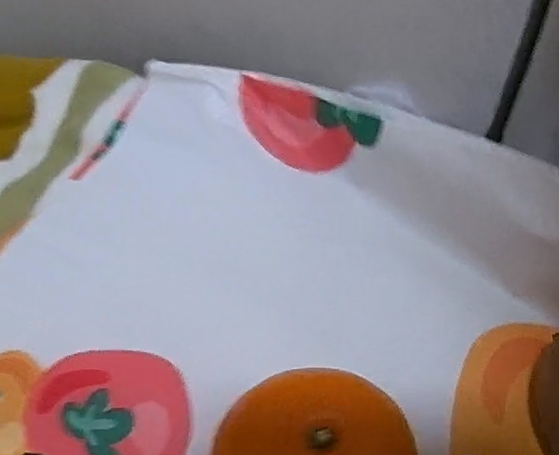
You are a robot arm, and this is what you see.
Input: Need depth of the spot at pixel <304, 289> from the camera. (in millimetres) A rough figure will do.
Output: ~202 mm.
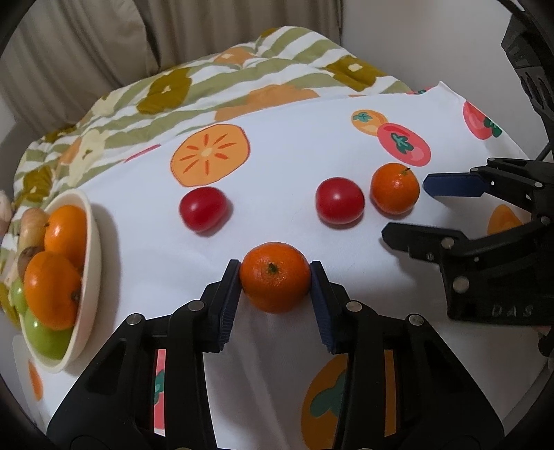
Input: Need depth of the spot at pixel <243, 66> from the camera. (in millimetres) A rough figure will do.
Output: ~698 mm.
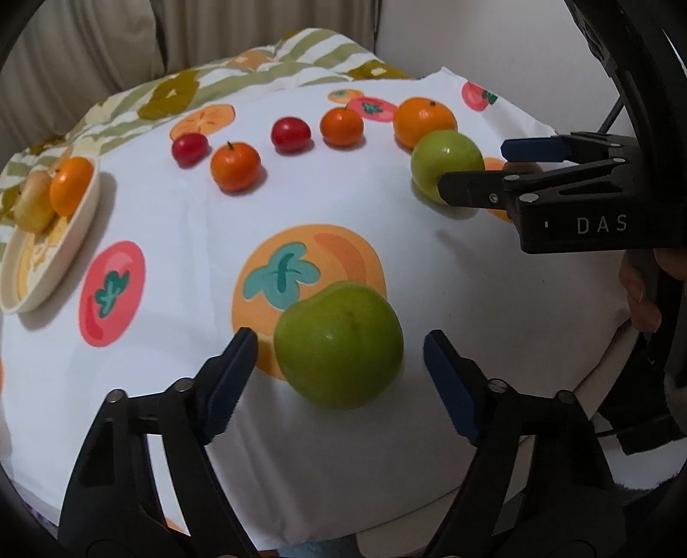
Input: Need depth of the spot at pixel <346, 454> from the camera. (in millimetres) A rough figure will do.
Output: ~101 mm.
